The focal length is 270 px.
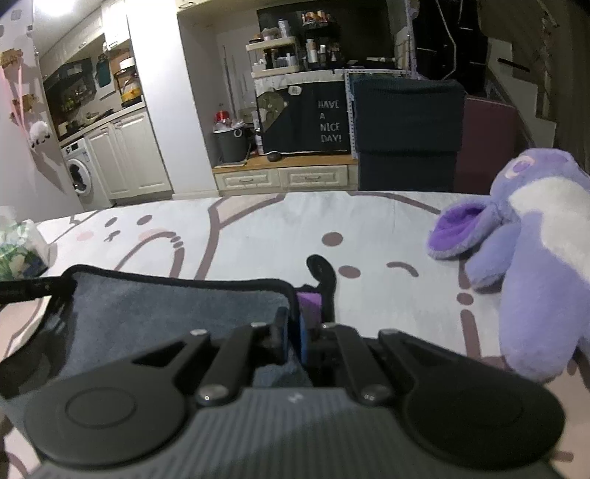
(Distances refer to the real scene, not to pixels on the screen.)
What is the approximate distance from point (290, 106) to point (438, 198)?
164.3 cm

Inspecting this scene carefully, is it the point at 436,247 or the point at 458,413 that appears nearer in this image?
the point at 458,413

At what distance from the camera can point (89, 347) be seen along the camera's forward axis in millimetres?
158

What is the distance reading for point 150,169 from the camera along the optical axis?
6.772 ft

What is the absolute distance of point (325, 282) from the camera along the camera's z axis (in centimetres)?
20.9

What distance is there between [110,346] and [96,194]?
2.97m

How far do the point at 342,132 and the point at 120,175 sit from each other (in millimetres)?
2019

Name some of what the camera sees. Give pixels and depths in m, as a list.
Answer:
- plush (531, 258): 0.124 m

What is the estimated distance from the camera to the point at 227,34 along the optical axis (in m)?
1.64

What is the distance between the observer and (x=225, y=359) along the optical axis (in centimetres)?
7.1

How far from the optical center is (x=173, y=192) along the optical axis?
2.15 m

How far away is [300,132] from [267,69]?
501 mm

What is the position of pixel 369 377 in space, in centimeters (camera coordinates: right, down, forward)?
(1.8, 3.2, 6.1)

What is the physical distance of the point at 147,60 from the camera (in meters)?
1.41

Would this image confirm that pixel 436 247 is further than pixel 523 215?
Yes

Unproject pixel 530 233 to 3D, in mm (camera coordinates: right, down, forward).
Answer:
(167, -12, 141)

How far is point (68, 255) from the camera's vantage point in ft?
1.01

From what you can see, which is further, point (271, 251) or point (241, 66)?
point (241, 66)
